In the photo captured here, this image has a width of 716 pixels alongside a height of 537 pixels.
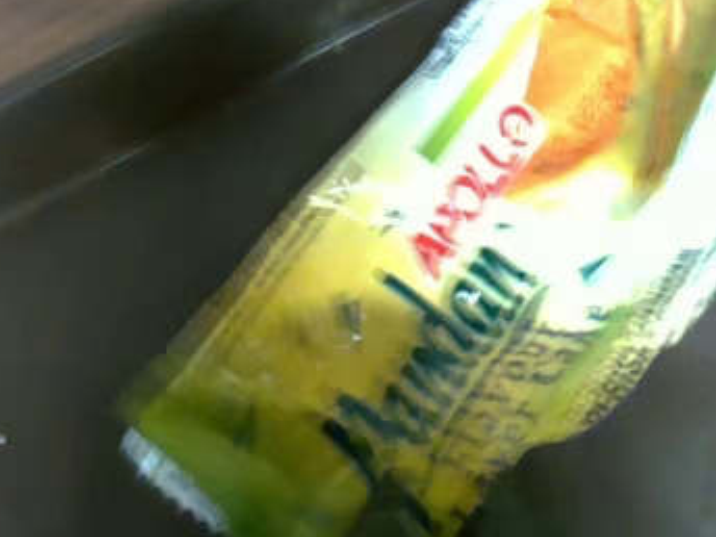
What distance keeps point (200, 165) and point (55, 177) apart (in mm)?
27

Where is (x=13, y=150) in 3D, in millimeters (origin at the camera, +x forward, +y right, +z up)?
(127, -60, 21)

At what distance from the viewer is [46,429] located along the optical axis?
119 millimetres

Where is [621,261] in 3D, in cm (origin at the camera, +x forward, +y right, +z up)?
(10.6, 4.3, 0.1)

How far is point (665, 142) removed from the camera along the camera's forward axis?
4.19 inches

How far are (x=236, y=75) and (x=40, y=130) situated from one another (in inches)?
1.40

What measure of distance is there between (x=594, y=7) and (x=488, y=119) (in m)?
0.028

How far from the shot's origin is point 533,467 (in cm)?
10.5

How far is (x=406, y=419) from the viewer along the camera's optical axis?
0.105m

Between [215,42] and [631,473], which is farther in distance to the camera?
[215,42]

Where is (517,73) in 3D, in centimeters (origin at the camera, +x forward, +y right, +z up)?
(11.6, 2.8, 3.4)

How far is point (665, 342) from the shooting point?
4.18 inches

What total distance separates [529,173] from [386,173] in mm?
24

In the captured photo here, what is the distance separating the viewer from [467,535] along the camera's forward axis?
10.1cm

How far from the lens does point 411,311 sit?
4.27 inches

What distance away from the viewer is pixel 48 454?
0.387ft

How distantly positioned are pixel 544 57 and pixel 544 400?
5.9cm

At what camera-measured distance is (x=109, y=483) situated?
115 mm

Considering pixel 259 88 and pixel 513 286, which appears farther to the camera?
pixel 259 88

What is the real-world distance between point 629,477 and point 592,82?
6.6 cm

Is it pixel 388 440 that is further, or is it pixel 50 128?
pixel 50 128
